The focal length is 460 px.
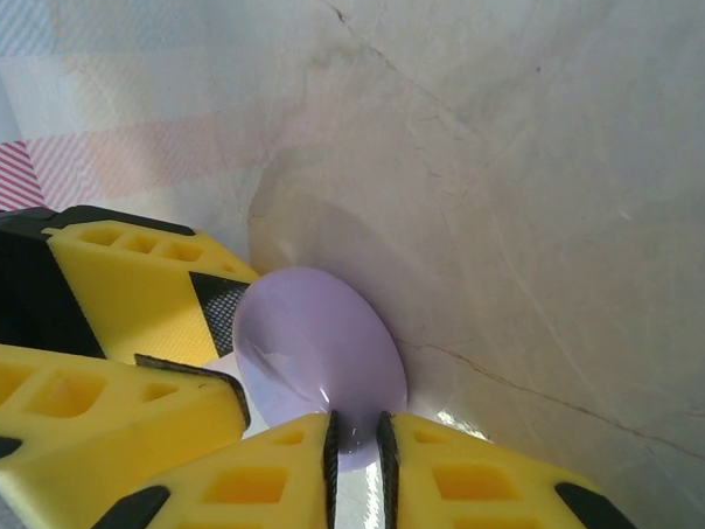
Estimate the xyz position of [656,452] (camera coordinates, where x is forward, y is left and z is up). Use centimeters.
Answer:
(6.3, -4.2, -2.6)

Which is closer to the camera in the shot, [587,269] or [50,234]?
[587,269]

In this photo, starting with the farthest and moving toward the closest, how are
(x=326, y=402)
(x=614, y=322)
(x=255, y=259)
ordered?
(x=255, y=259)
(x=326, y=402)
(x=614, y=322)

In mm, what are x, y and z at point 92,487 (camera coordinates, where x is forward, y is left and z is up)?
(76, 43, -37)

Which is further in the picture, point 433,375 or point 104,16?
point 104,16

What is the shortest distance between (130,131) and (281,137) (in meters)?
0.120

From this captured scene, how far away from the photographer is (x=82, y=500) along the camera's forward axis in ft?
0.247

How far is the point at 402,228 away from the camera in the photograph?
0.288 feet

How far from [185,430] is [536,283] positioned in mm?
68

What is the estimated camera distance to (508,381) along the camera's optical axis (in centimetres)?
8.0

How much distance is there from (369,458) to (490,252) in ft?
0.169

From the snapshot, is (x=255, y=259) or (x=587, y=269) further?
(x=255, y=259)

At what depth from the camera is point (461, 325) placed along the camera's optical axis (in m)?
0.084

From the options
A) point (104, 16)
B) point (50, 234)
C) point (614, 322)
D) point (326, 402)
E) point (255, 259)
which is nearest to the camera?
point (614, 322)

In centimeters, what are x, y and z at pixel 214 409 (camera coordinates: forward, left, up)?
(8.9, 2.7, -2.8)

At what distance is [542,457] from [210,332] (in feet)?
0.298

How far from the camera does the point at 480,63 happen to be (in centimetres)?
6.5

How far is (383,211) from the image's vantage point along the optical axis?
0.090 metres

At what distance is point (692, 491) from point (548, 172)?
47 millimetres

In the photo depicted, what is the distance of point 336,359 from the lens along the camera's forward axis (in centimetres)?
9.0

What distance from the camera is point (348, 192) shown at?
0.096 m

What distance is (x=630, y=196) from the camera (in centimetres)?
5.5

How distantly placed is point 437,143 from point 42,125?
39.2 cm
